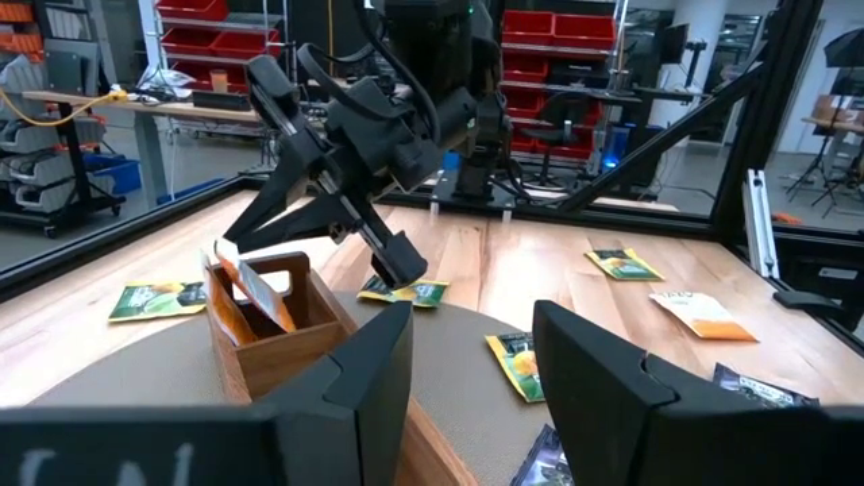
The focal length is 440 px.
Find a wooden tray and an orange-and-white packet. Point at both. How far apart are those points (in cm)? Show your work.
Wooden tray: pixel (262, 363), depth ≈ 25.5 cm
Orange-and-white packet: pixel (247, 278), depth ≈ 25.9 cm
Difference across the image ≈ 5.1 cm
Depth difference = 25.9 − 25.5 = 0.4 cm
Straight-line distance = √(difference across the image² + depth difference²) = √(5.1² + 0.4²) = 5.1 cm
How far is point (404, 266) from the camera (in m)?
0.290
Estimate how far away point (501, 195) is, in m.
0.674
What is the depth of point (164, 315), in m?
0.354
